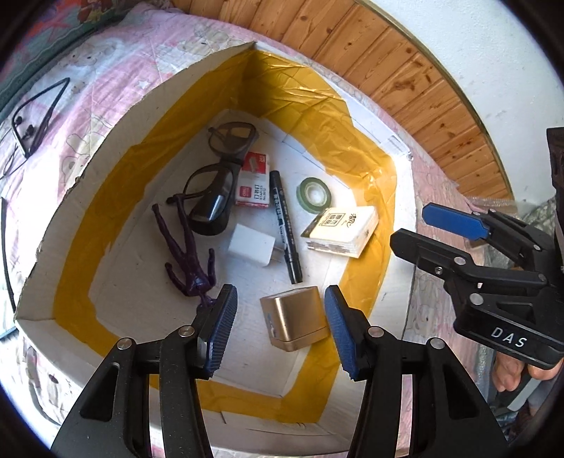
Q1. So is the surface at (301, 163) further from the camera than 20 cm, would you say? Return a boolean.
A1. true

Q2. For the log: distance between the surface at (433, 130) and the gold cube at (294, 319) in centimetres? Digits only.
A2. 64.2

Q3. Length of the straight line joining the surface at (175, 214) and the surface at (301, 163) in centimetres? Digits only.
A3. 17.7

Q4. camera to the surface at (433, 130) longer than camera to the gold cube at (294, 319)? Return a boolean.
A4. true

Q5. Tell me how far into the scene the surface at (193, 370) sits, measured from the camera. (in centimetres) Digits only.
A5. 6.2

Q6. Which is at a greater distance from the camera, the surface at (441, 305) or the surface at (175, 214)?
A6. surface at (441, 305)

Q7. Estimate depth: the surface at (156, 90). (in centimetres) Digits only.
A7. 10.2

